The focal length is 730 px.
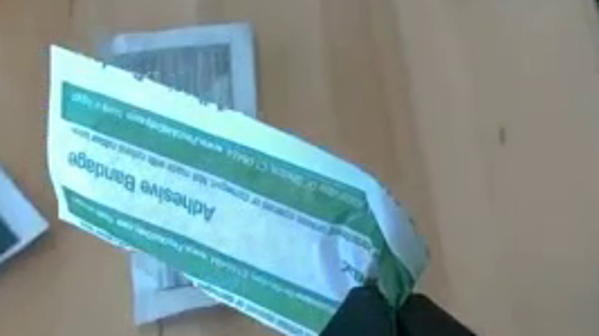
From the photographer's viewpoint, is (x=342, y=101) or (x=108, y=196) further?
(x=342, y=101)

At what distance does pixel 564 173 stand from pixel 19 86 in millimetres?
182

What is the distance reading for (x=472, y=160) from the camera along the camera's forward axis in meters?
0.227

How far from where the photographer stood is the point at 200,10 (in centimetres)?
26.2

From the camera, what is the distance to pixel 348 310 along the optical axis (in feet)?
0.320

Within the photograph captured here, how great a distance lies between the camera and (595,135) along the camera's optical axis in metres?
0.227

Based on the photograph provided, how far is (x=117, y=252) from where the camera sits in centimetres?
22.2

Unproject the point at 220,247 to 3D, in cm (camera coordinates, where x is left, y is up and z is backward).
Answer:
(1.2, -1.3, -11.7)

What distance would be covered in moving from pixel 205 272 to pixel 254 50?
0.471 ft

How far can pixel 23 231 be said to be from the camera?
8.85 inches

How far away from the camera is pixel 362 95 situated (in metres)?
0.241

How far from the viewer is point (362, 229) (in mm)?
104

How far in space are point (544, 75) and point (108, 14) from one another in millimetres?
153

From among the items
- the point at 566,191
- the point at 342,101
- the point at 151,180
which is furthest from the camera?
the point at 342,101

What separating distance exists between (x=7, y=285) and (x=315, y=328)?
140 millimetres

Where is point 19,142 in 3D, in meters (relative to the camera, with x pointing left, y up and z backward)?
(0.091, 0.008, -0.242)

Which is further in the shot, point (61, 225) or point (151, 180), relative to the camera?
point (61, 225)

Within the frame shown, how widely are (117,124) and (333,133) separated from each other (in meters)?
0.124

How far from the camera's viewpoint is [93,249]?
0.730 feet

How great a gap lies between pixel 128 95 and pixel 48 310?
123mm

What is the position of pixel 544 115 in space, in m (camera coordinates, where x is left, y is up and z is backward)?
(-0.079, 0.017, -0.232)

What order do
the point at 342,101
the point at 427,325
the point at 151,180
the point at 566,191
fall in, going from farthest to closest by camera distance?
1. the point at 342,101
2. the point at 566,191
3. the point at 151,180
4. the point at 427,325
